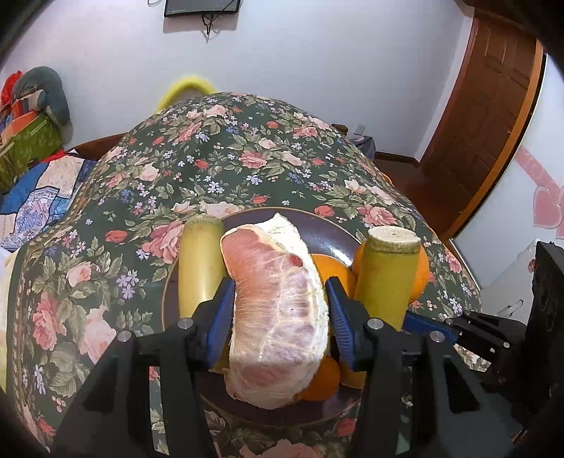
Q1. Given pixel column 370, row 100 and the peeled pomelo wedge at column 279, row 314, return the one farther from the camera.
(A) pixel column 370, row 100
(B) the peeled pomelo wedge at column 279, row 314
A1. A

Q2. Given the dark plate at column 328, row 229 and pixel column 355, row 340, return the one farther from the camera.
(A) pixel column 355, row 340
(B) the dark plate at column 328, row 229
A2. B

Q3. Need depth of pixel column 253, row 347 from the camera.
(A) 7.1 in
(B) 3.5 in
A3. B

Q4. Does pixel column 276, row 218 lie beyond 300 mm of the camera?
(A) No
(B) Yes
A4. A

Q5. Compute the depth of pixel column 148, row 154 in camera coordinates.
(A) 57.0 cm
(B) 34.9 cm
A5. B

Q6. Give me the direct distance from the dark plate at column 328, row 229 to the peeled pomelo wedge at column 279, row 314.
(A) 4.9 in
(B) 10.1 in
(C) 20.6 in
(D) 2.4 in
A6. A

